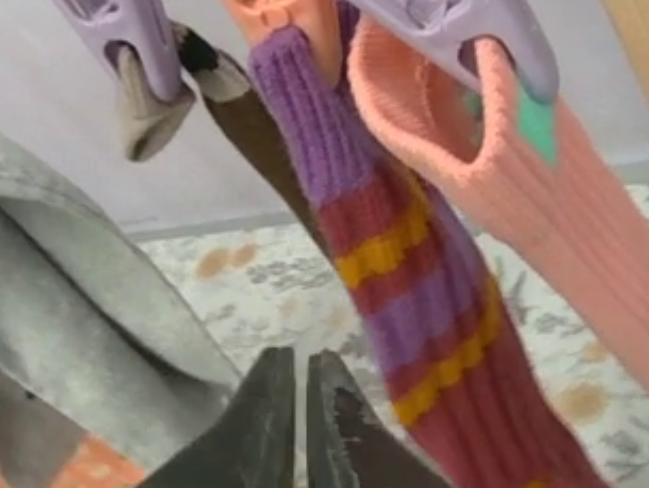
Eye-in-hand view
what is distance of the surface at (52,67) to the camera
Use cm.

Its depth is about 82.1 centimetres.

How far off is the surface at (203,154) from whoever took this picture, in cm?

Depth: 85.9 centimetres.

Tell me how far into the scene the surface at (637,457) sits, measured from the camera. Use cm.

52.8 centimetres.

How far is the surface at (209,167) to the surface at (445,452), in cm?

The distance is about 64.4 centimetres.

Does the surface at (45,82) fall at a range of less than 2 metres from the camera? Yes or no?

yes

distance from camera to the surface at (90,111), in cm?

The depth is 85.9 centimetres.

